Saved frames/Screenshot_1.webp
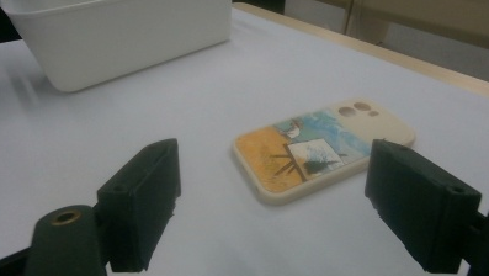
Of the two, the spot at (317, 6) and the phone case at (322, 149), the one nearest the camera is the phone case at (322, 149).
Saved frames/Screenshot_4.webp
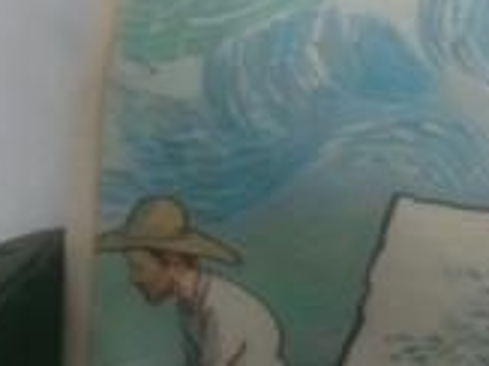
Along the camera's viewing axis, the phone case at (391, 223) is 7.3 centimeters out.
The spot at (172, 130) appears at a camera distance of 7.4 centimeters.
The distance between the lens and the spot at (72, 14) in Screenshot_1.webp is 28.1 centimeters.
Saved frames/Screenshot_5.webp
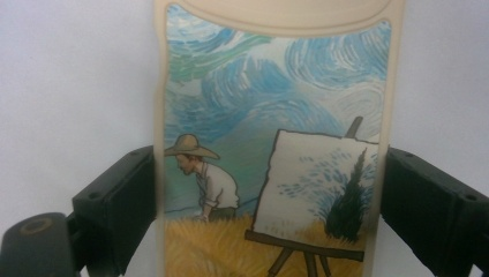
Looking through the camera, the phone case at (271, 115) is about 7.2 centimeters away.
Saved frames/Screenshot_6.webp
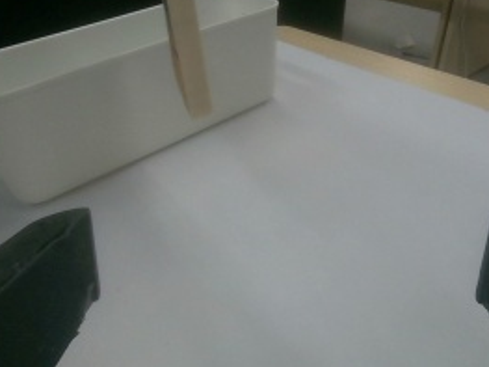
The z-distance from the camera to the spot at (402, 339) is 21.0 centimeters.
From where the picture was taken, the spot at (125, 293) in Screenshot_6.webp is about 24.8 centimeters away.
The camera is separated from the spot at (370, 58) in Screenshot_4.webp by 7.2 centimeters.
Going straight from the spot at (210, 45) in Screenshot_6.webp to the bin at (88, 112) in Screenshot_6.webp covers 11.6 centimeters.
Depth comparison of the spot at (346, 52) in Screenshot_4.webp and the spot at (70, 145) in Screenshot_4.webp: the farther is the spot at (70, 145) in Screenshot_4.webp.
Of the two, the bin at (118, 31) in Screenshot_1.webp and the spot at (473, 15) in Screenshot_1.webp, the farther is the spot at (473, 15) in Screenshot_1.webp.
